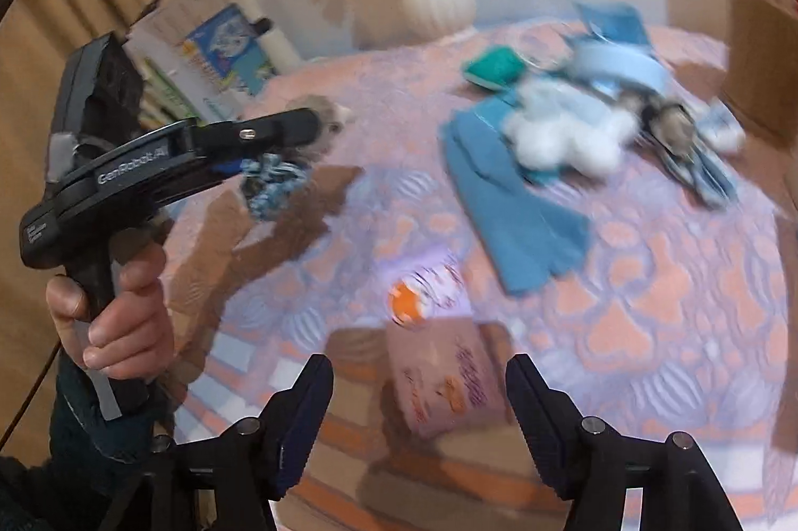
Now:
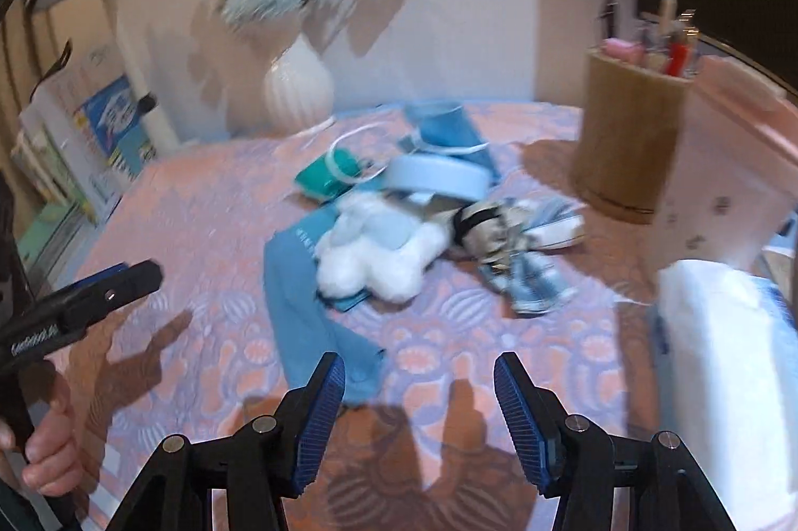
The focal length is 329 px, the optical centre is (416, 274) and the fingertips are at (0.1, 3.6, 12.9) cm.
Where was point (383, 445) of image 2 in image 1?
[591, 316]
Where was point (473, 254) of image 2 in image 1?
[661, 143]
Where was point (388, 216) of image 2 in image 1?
[582, 97]
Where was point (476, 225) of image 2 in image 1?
[668, 115]
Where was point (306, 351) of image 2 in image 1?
[510, 217]
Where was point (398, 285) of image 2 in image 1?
[603, 157]
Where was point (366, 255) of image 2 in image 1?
[569, 128]
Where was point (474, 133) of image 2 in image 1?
[646, 37]
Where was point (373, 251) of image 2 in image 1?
[575, 125]
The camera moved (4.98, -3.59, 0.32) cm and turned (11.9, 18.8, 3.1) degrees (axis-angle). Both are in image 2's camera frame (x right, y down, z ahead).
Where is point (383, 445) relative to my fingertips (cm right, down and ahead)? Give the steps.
In image 1: (591, 316)
Lens distortion: too large to triangulate
Estimated depth ~ 13.8 cm
Right of the camera ~ -1.5 cm
Down from the camera ~ 7.9 cm
Offset = (right, down, depth) - fingertips = (-1.5, 7.9, 13.8) - (0.1, 3.6, 12.9) = (-1.6, 4.3, 0.9) cm
Is that point where the fingertips would close? no
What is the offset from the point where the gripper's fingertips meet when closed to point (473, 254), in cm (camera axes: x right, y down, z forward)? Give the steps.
In image 1: (661, 143)
Lens distortion: too large to triangulate
Estimated depth ~ 18.9 cm
Right of the camera = (x - centre x) * depth / focal length = (473 - 416) * 18.9 / 329 = 3.3 cm
Down from the camera = (y - centre y) * depth / focal length = (254 - 274) * 18.9 / 329 = -1.1 cm
Offset = (right, down, depth) - fingertips = (3.3, -1.1, 18.9) - (0.1, 3.6, 12.9) = (3.2, -4.7, 6.0) cm
Is that point where the fingertips would close? no
